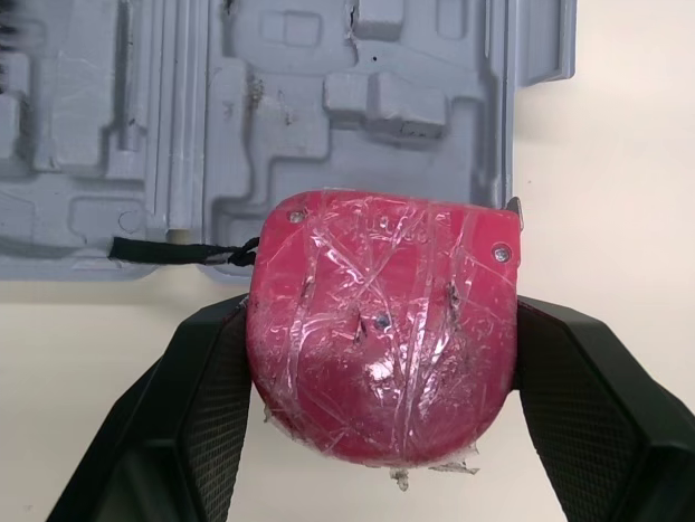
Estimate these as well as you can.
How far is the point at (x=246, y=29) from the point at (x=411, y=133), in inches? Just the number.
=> 3.0
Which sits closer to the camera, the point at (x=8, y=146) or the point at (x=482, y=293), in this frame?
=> point at (x=482, y=293)
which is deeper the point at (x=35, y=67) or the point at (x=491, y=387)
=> point at (x=35, y=67)
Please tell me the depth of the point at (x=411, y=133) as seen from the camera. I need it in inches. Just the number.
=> 6.9
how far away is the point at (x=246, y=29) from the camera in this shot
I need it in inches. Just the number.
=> 6.6
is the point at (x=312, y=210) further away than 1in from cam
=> yep
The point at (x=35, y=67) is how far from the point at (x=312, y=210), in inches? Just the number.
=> 5.4
